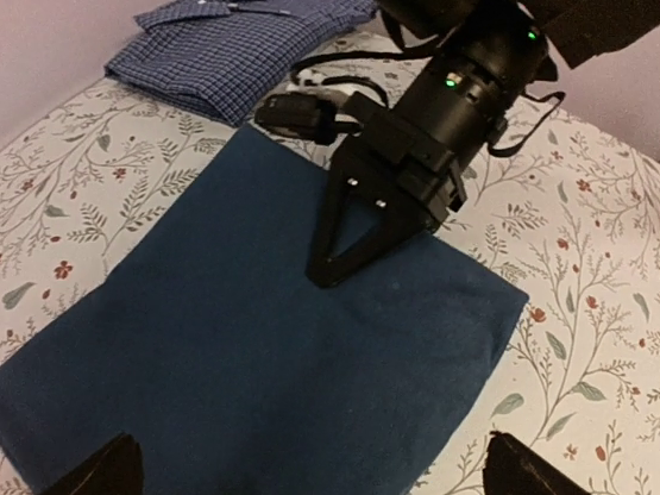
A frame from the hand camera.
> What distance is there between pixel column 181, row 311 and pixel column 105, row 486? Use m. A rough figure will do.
around 0.17m
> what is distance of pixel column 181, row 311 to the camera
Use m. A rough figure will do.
around 0.23m
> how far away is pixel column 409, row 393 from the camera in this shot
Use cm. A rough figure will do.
around 20cm
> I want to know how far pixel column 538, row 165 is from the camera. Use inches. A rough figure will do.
around 14in
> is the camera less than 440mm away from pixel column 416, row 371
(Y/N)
Y
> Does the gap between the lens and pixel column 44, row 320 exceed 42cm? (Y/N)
N
